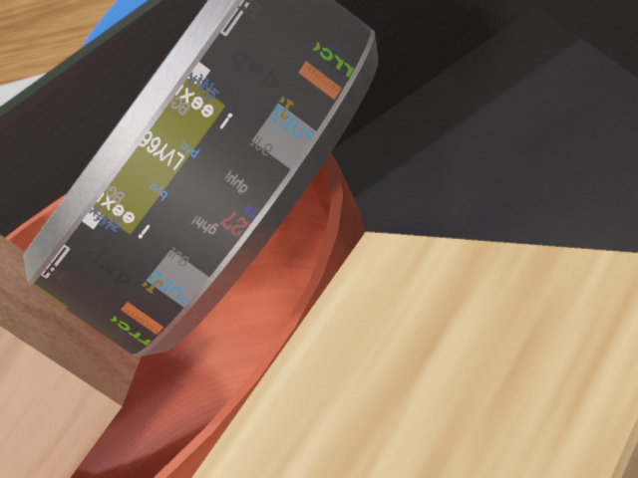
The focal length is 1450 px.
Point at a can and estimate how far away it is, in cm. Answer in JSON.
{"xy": [203, 167], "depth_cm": 26.4}
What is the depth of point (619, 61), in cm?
40.0
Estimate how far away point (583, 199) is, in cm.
36.3
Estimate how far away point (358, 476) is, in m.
0.182
